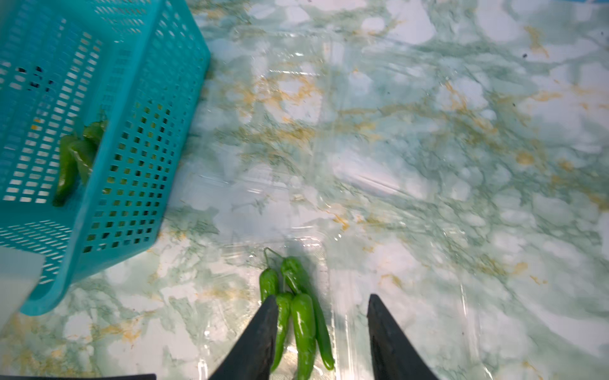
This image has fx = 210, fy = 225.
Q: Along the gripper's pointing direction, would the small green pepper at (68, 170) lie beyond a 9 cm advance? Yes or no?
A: Yes.
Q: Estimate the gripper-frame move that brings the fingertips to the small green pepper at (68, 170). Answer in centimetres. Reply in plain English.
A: In gripper coordinates, the offset from the fingertips to the small green pepper at (68, 170) is 35.2 cm to the left, 2.8 cm down and 21.4 cm forward.
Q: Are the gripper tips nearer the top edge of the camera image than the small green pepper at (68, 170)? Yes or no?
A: No.
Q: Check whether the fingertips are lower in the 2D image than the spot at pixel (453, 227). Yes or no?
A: Yes.
